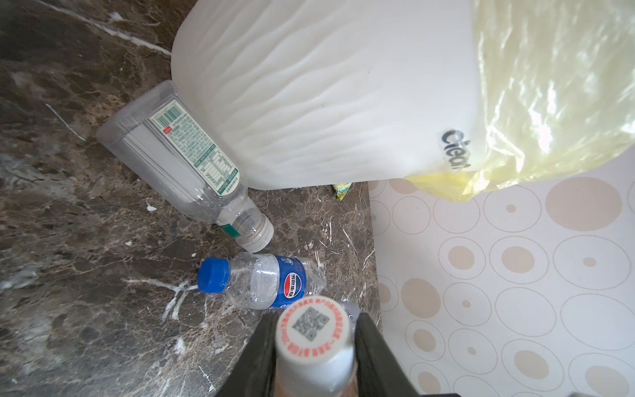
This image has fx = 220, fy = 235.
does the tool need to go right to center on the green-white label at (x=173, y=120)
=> No
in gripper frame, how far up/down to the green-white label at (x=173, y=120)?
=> 62 millimeters up.
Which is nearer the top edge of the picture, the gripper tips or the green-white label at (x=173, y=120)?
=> The green-white label at (x=173, y=120).
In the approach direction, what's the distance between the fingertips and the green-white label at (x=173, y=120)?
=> 110 millimeters forward.
